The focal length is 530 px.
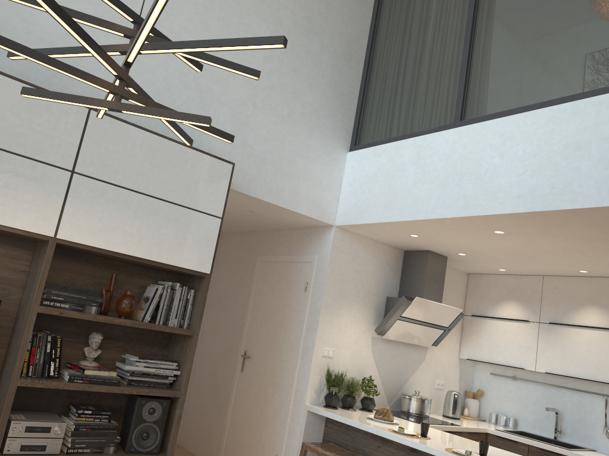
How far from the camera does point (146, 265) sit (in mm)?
3432

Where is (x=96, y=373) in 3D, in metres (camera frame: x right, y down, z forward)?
(-1.22, 0.86, 3.10)

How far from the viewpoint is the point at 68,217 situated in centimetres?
298

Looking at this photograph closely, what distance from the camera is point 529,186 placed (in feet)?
11.0

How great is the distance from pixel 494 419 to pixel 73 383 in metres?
4.29

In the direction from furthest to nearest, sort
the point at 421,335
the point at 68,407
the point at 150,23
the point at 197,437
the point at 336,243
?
the point at 197,437
the point at 421,335
the point at 336,243
the point at 68,407
the point at 150,23

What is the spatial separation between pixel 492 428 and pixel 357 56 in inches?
149

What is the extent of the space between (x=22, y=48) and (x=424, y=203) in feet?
9.98

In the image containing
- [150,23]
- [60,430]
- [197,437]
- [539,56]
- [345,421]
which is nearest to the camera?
[150,23]

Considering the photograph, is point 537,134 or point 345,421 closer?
point 537,134

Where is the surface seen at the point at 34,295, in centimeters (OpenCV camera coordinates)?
(-147, 37, 287)

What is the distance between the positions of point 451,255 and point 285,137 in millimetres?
2019

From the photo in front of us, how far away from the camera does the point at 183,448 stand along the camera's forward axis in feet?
18.6

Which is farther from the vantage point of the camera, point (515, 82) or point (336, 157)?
point (336, 157)

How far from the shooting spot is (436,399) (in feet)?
18.1

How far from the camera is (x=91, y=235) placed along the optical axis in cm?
306

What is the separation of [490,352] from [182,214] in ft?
12.2

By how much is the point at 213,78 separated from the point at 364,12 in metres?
1.91

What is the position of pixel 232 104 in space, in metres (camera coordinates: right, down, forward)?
(-0.56, -0.96, 4.10)

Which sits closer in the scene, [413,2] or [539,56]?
[539,56]

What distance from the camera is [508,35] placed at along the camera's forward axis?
3.84 m

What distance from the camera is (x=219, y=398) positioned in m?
5.41

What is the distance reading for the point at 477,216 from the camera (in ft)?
11.9
